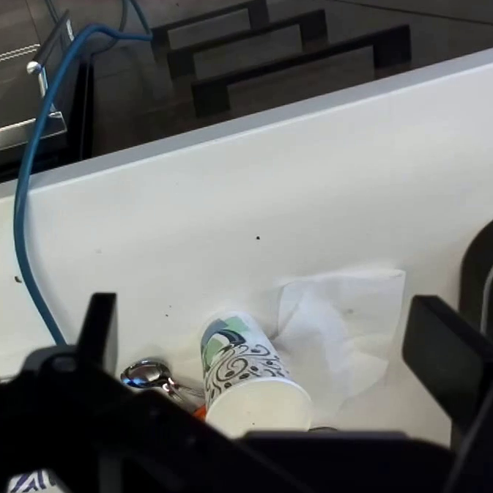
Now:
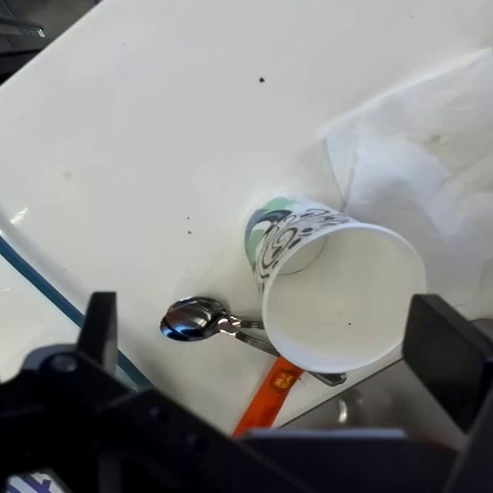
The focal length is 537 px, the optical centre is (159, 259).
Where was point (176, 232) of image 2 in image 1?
[157, 312]
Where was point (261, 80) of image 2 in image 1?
[257, 237]
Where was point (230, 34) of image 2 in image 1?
[249, 203]
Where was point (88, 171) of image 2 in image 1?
[114, 253]
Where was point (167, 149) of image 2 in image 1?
[176, 258]
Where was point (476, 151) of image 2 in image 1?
[371, 327]
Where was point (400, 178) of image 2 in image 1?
[318, 329]
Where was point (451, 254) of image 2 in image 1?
[330, 384]
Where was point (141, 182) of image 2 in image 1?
[148, 273]
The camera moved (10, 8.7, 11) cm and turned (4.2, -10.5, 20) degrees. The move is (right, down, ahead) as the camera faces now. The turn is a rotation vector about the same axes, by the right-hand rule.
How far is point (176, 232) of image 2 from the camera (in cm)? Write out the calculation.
Match in image 1: (157, 312)
Lens distortion: small
Corrected for the turn = (157, 312) rotated by (-4.2, 10.5, -20) degrees = (281, 333)
Disparity in x = 281 - 176 = 105 px
Pixels from centre = 281 - 159 = 122 px
Depth = (focal length * move right - pixels from centre * move ahead) / disparity = (537 * 10 - 122 * 11) / 105 = (5370 - 1342) / 105 = 4028 / 105 = 38.4 cm
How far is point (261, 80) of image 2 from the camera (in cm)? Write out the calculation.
Match in image 1: (257, 237)
Lens distortion: small
Corrected for the turn = (257, 237) rotated by (-4.2, 10.5, -20) degrees = (354, 224)
Disparity in y = 224 - 80 = 144 px
Pixels from centre = 224 - 259 = -35 px
Depth = (focal length * move down - pixels from centre * move ahead) / disparity = (537 * 8.7 - (-35) * 11) / 144 = (4671.9 - (-385)) / 144 = 5056.9 / 144 = 35.1 cm
